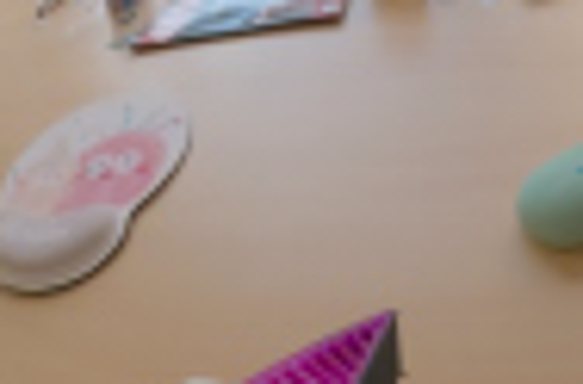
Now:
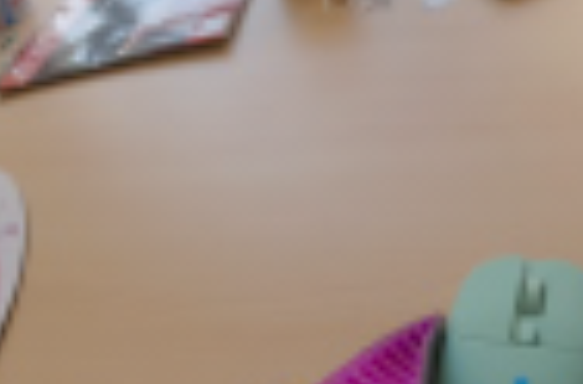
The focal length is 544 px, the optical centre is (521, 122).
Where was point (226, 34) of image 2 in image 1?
[340, 13]
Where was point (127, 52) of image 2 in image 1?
[262, 22]
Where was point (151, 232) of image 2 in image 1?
[301, 115]
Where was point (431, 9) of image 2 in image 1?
[483, 3]
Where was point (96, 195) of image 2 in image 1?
[251, 100]
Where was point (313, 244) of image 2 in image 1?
[414, 116]
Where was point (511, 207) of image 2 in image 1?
[534, 100]
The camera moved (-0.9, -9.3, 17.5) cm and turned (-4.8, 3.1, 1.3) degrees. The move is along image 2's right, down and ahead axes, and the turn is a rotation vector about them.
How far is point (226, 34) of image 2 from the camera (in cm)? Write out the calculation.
Match in image 1: (340, 13)
Lens distortion: too large to triangulate
Depth by eye ≈ 35.6 cm
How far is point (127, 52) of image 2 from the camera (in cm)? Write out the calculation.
Match in image 1: (262, 22)
Lens distortion: too large to triangulate
Depth by eye ≈ 34.0 cm
